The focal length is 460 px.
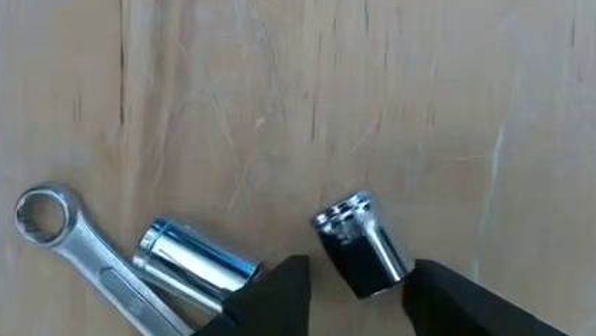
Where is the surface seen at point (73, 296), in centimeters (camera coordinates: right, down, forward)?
(-5.4, 3.1, 11.0)

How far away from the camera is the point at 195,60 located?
10.5 cm

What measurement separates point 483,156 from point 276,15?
0.173ft

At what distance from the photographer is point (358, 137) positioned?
98 mm

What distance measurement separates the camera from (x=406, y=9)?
97 millimetres

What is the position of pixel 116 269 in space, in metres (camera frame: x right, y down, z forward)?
(-0.042, 0.023, 0.105)

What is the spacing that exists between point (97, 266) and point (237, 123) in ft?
0.151

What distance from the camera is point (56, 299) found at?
0.111m

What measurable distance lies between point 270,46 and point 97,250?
0.198 feet

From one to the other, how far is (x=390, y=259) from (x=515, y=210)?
0.089ft

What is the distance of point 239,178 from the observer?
0.103 metres

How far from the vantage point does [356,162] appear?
0.323 ft

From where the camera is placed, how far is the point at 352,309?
0.098m

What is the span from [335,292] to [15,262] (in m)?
0.079

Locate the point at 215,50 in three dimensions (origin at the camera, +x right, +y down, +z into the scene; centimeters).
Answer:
(-1.8, -2.6, 10.4)

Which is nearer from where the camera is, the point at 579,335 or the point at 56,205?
the point at 579,335

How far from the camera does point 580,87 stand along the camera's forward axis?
0.091 metres

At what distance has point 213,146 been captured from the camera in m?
0.104
